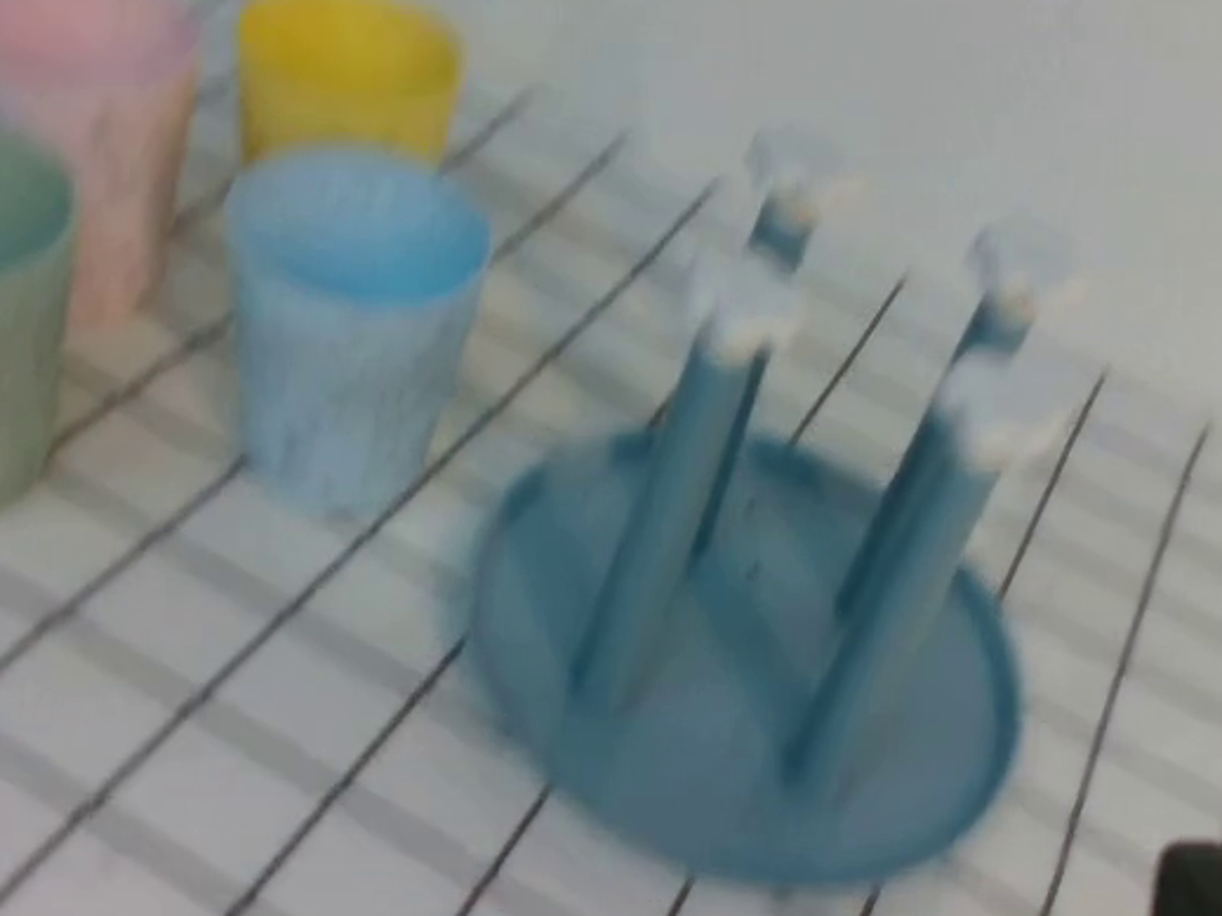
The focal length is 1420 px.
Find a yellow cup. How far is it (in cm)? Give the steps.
Position in the image: (344, 60)
Edge pixels: (241, 72), (462, 72)
Size in the image = 462 - 241 = 221 px
Physical size ~ 7.3 cm
Depth = focal length * physical size / size in the image = 1420 * 7.3 / 221 = 46.9 cm
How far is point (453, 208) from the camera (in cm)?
44.5
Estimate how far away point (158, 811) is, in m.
0.373
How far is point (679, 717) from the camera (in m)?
0.431
